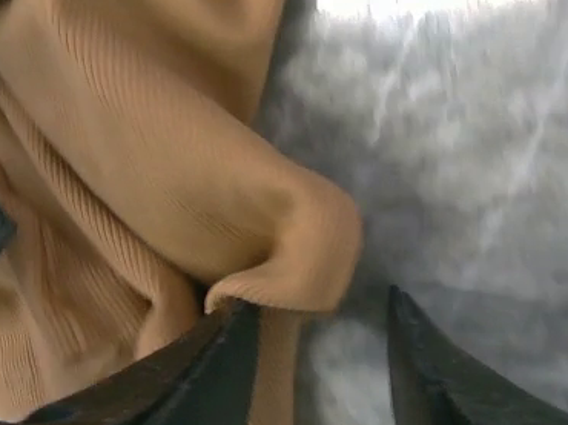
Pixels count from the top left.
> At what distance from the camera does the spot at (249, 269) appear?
about 14.8 centimetres
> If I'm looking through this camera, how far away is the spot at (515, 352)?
about 13.4 centimetres
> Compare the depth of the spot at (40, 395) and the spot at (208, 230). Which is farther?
the spot at (40, 395)
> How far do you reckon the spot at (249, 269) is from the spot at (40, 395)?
about 11.7 centimetres
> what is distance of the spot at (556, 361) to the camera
about 13.0 centimetres
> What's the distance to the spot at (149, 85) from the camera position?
about 13.4 centimetres
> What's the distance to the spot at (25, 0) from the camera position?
about 14.0 centimetres
